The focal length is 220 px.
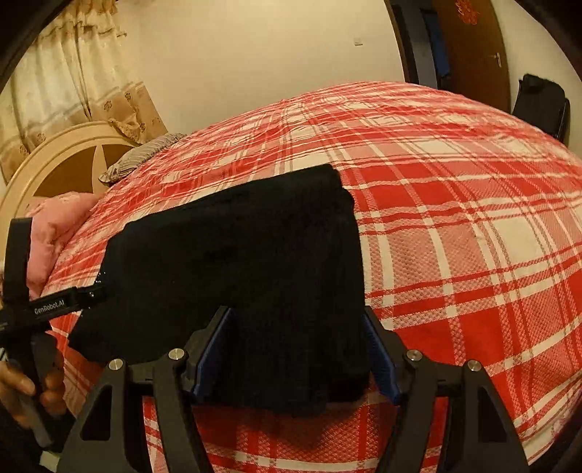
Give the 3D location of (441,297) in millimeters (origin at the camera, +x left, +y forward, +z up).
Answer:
(-85, 106, -27)

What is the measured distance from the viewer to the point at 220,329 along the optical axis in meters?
0.088

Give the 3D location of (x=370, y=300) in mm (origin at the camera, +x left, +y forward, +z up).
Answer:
(-44, 120, -28)

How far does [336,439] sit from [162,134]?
216.4 cm

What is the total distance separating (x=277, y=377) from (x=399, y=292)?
0.263 ft

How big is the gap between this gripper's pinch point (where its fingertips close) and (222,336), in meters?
0.052

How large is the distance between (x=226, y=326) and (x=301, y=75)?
91.67 inches

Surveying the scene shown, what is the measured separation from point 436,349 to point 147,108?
7.078ft

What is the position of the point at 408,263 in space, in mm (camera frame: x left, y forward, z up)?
(-72, 127, -8)

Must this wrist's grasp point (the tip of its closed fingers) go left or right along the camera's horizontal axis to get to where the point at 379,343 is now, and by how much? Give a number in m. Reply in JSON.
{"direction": "right", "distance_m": 0.033}

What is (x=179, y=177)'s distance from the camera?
0.430 metres

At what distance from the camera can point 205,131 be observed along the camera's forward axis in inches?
42.81

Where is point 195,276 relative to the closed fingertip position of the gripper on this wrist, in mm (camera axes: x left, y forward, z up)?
(68, 13, 19)

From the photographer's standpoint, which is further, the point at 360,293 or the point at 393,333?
the point at 360,293

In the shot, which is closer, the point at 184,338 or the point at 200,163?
the point at 184,338

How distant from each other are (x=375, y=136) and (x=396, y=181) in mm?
143

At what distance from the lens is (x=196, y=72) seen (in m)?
1.524

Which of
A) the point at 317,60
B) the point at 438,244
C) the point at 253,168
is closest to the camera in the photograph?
the point at 438,244

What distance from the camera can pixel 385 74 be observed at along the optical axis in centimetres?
161.5

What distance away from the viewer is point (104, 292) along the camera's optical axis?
0.149 metres

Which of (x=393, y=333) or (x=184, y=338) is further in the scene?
(x=184, y=338)

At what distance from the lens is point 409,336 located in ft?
0.324

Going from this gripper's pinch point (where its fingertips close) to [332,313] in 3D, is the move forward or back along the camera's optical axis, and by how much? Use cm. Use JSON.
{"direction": "back", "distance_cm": 3.0}

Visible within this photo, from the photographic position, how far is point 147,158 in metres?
1.044

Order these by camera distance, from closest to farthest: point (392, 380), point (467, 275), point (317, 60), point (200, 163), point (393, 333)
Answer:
point (392, 380) → point (393, 333) → point (467, 275) → point (200, 163) → point (317, 60)

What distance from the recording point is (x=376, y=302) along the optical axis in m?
0.117

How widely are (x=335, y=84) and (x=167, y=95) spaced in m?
1.705
